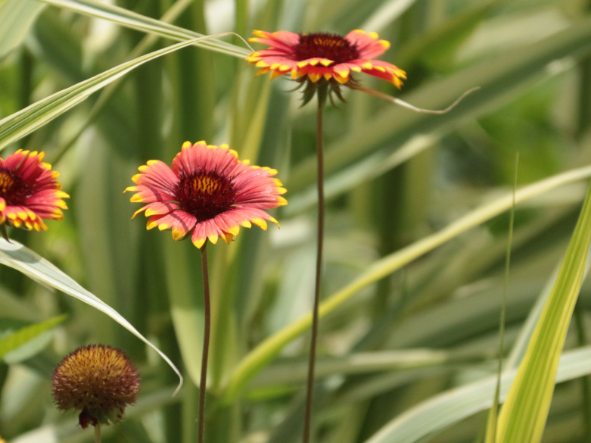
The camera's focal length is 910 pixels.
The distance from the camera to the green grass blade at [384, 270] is 438 mm.
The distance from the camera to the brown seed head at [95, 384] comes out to 304 mm.
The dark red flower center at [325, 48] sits 354 mm from the camera.
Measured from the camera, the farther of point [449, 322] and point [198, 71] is point [449, 322].
